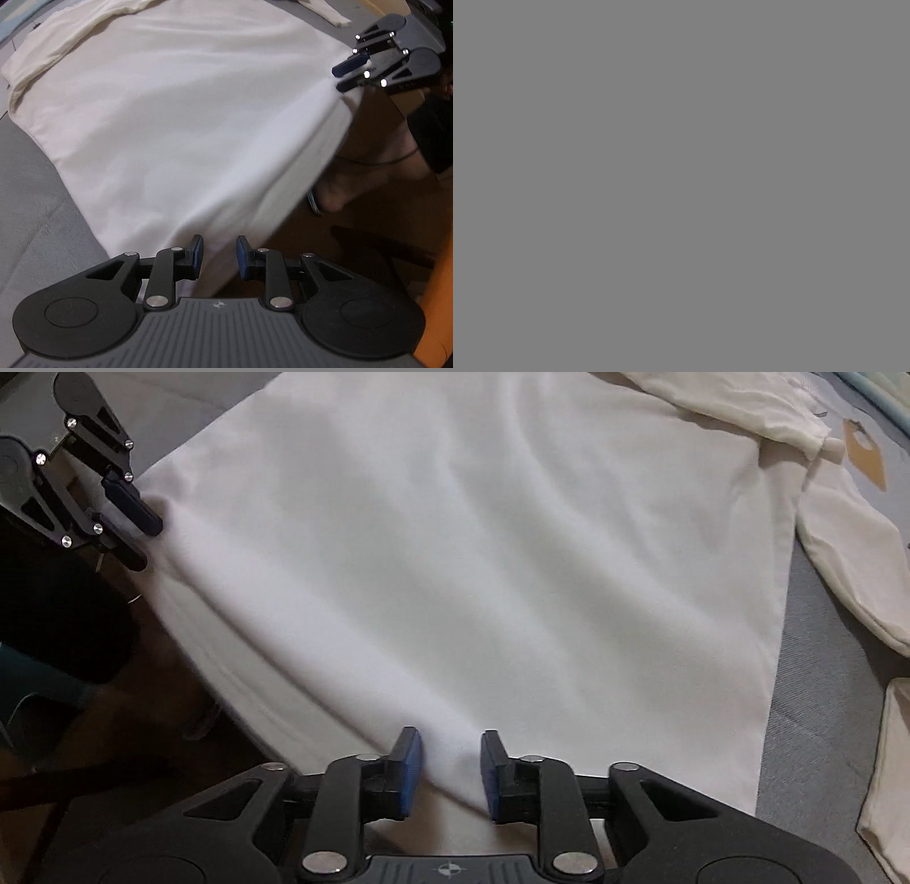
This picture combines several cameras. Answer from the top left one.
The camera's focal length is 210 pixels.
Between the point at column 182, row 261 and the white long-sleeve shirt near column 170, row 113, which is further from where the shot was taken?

The white long-sleeve shirt near column 170, row 113.

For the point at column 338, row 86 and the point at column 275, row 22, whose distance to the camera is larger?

The point at column 275, row 22.

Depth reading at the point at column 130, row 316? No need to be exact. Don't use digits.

Five centimetres.

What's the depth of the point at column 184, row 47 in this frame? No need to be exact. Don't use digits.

Twenty centimetres.

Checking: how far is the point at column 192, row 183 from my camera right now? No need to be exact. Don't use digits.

Sixteen centimetres.

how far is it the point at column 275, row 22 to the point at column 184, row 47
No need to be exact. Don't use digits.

Eighteen centimetres.

